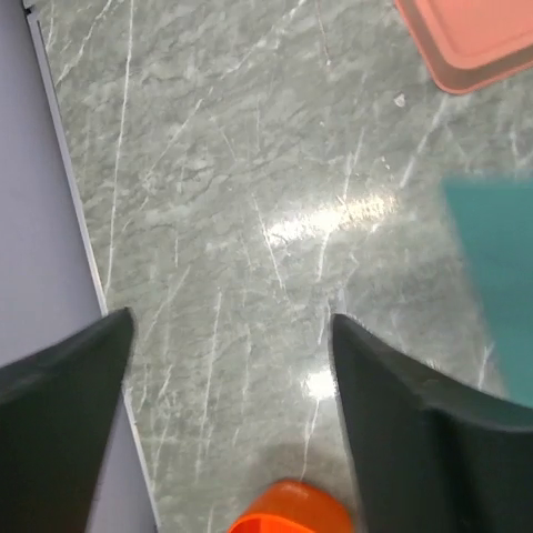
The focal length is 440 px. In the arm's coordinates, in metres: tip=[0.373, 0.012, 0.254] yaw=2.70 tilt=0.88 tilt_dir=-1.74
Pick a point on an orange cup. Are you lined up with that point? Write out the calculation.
Orange cup: pixel (291, 508)
Where the gripper would land if lowered straight down: (329, 279)
Offset right in the picture ≈ -0.020 m
Offset up in the picture ≈ -0.182 m
Picture right, in the arm's axes = (cos(yaw), sin(yaw)) = (cos(2.70), sin(2.70)) = (-0.904, 0.427)
Picture up, in the arm's axes = (-sin(yaw), cos(yaw)) = (-0.427, -0.904)
Move = offset right × picture right + offset up × picture up = -0.020 × (-0.904, 0.427) + (-0.182) × (-0.427, -0.904) = (0.096, 0.156) m
Goal = tip + move = (0.373, 0.012) + (0.096, 0.156) = (0.469, 0.168) m
Length of the move = √(0.096² + 0.156²) = 0.183 m
Lined up (within 0.02 m)? 0.183 ≥ 0.02, so no
